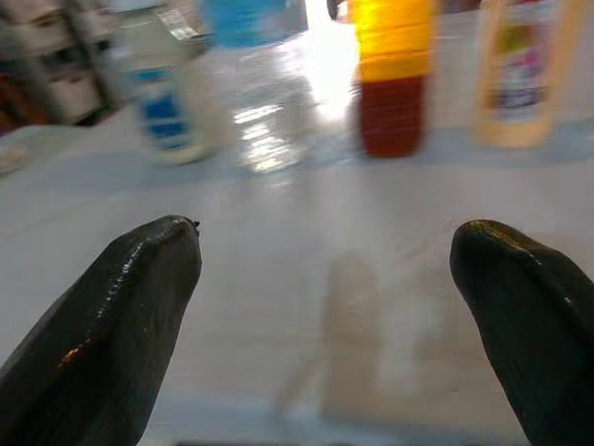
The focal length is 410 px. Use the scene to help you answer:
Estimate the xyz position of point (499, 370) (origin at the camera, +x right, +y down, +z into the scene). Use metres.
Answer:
(0.041, 0.030, 0.082)

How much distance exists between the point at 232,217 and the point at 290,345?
11.5 centimetres

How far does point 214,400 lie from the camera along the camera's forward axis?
16.4 centimetres

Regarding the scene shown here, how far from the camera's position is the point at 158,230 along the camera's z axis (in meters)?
0.083

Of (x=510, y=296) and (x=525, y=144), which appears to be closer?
(x=510, y=296)

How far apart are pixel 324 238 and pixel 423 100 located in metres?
0.126

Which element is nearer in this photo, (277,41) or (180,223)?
(180,223)

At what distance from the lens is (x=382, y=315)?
0.186 metres

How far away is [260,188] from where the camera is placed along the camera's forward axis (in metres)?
0.297

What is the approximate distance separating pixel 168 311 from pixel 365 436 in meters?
0.103

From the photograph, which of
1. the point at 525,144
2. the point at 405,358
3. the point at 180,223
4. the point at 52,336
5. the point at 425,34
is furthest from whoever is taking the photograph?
the point at 525,144

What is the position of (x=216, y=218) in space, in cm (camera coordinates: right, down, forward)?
(-5.4, -0.3, 27.1)

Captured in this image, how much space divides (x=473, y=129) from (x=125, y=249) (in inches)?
12.33

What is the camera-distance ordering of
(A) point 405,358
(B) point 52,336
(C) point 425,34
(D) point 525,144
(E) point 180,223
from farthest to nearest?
(D) point 525,144 → (C) point 425,34 → (A) point 405,358 → (E) point 180,223 → (B) point 52,336

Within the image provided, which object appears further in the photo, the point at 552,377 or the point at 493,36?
the point at 493,36

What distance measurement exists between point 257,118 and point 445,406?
0.215 metres

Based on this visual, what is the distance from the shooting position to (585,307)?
0.062 m

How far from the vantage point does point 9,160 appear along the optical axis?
1.050 m

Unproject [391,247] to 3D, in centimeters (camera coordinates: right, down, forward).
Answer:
(5.2, 1.4, 22.3)

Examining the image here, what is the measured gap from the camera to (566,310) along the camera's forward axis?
0.063 metres

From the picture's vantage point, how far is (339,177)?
29.5cm

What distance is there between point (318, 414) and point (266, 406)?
0.021 m

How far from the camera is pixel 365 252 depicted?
0.223m
